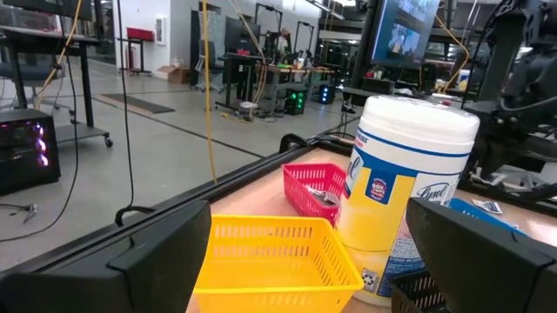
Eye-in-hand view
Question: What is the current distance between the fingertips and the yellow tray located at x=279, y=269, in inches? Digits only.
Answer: 9.6

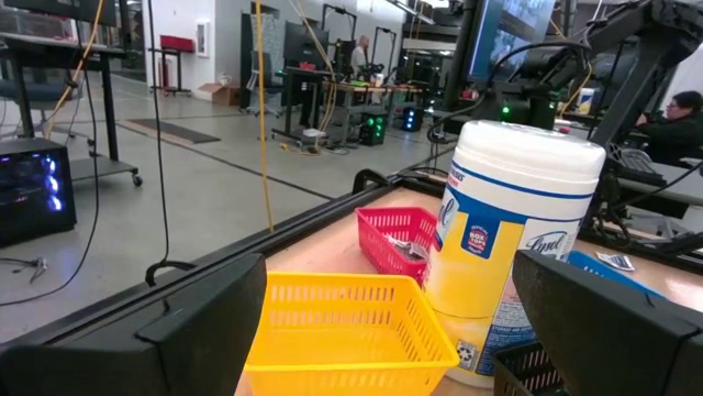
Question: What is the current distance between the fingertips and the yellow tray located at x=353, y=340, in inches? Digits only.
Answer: 9.6

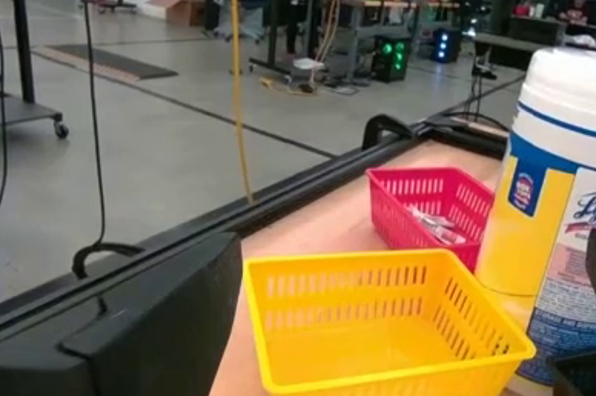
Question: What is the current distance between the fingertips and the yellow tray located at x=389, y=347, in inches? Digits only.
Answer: 10.0

